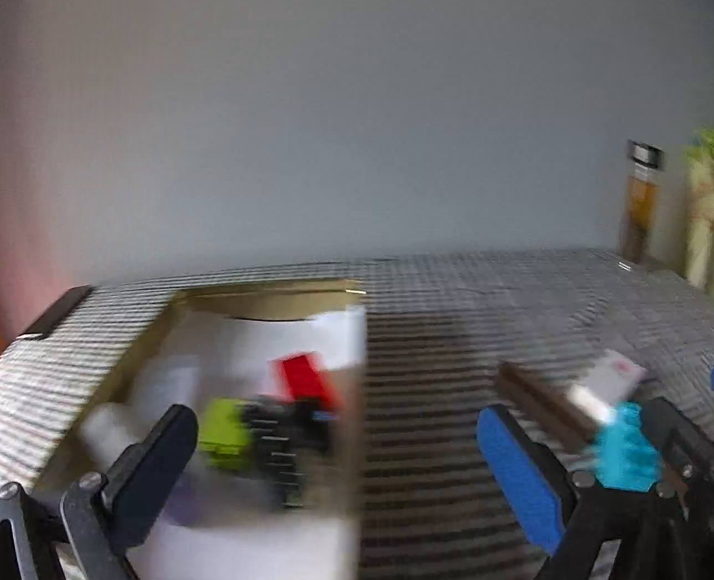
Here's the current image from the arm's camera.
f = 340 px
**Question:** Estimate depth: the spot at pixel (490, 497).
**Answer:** About 0.162 metres.

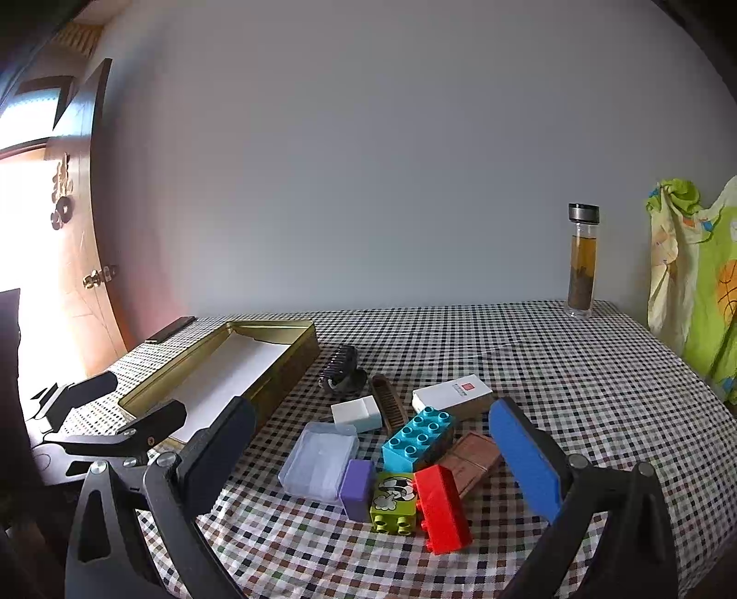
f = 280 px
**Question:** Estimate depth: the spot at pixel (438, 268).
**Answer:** About 0.546 metres.

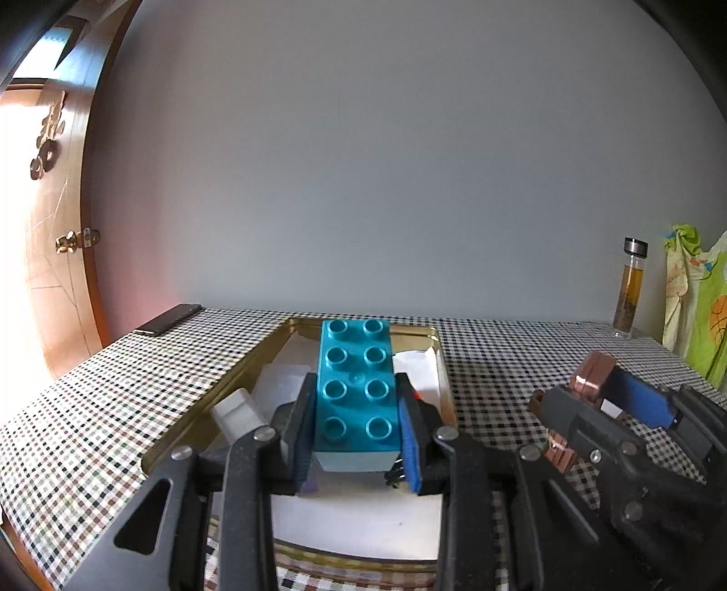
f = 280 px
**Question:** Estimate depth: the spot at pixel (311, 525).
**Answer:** About 0.135 metres.

